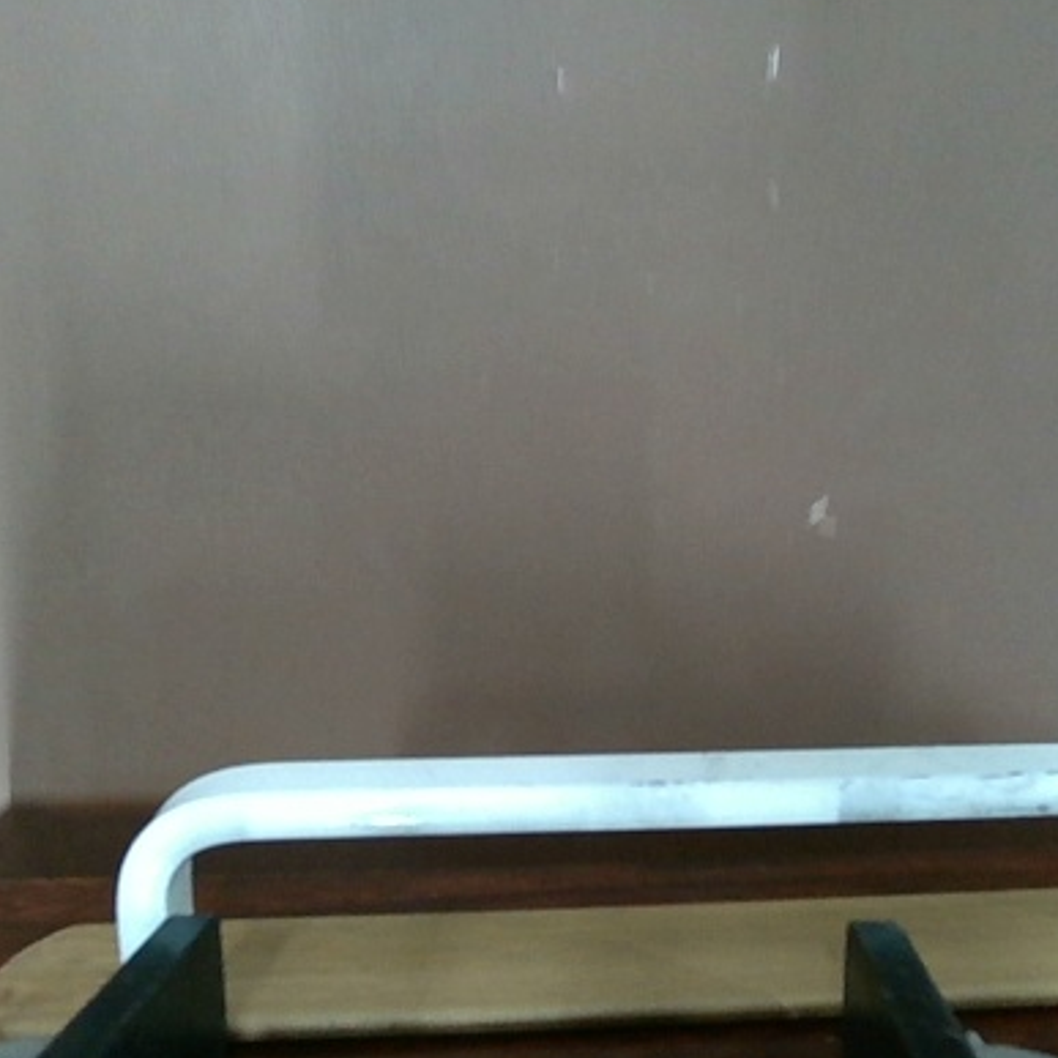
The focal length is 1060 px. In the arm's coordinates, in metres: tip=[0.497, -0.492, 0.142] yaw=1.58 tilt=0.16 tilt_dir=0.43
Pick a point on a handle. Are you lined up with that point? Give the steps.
Handle: at (892, 785)
Going straight down, the gripper lands at: (532, 976)
Error right in the image ≈ 0.055 m
Error up in the image ≈ 0.029 m
Image right, in the arm's axes = (cos(yaw), sin(yaw)) = (cos(1.58), sin(1.58)) = (-0.009, 1.000)
Image up, in the arm's axes = (-sin(yaw), cos(yaw)) = (-1.000, -0.009)
Move = error right · image right + error up · image up = 0.055 · (-0.009, 1.000) + 0.029 · (-1.000, -0.009) = (-0.029, 0.055) m
New position = tip + move = (0.497, -0.492) + (-0.029, 0.055) = (0.468, -0.437) m
Distance to move = √((-0.029)² + 0.055²) = 0.062 m
Lined up (within 0.02 m)? 0.062 ≥ 0.02, so no
